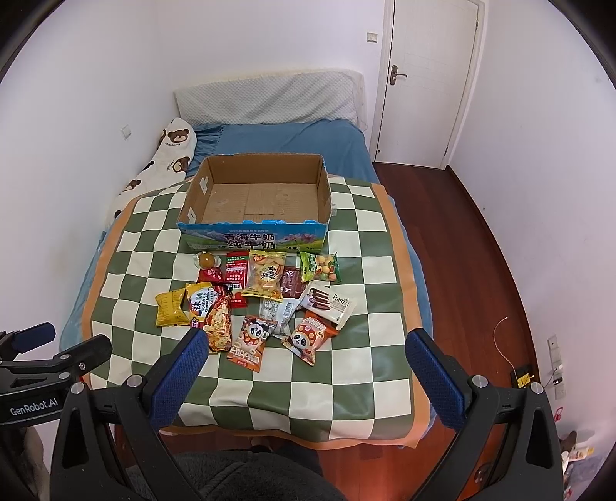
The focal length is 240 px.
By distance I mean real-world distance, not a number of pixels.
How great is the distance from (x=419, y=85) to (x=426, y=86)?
0.070 meters

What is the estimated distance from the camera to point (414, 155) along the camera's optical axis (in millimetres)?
2077

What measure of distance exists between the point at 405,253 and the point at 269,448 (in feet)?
3.157

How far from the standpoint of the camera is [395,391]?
39.3 cm

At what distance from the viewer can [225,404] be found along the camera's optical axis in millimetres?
379

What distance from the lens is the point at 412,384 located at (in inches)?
15.65

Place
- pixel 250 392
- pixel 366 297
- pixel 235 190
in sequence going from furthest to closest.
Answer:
pixel 235 190 > pixel 366 297 > pixel 250 392

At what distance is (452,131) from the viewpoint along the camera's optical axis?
1773 millimetres

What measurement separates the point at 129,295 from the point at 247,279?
1.078 feet

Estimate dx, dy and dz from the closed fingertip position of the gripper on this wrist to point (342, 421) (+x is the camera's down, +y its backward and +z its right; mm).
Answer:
(259, -239, 66)

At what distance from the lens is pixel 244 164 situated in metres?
0.623

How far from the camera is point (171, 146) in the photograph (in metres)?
1.345

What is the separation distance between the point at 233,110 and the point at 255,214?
156.1 cm

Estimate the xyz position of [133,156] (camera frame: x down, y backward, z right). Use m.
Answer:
(-0.694, -1.141, -1.139)

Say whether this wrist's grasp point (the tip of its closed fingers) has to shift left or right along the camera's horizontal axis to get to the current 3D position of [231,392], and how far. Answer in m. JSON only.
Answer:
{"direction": "left", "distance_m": 0.147}

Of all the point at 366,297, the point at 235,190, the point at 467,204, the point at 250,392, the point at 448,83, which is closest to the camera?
the point at 250,392

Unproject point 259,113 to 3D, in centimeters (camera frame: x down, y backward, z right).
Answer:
(-121.5, -164.7, -38.0)

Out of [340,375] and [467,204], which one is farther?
[467,204]

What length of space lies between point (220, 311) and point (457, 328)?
1.387 m

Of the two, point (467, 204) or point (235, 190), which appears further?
point (467, 204)

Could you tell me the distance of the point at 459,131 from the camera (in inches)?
68.15

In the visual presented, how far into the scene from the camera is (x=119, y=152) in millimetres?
1002

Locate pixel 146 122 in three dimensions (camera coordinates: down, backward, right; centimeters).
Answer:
(-99.6, -119.9, -114.2)

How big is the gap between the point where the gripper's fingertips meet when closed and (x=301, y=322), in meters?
0.355

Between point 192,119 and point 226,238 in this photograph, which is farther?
point 192,119

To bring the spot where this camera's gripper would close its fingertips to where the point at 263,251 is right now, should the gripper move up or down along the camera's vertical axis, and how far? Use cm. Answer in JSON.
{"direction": "up", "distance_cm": 6.0}

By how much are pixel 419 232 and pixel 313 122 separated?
1193 millimetres
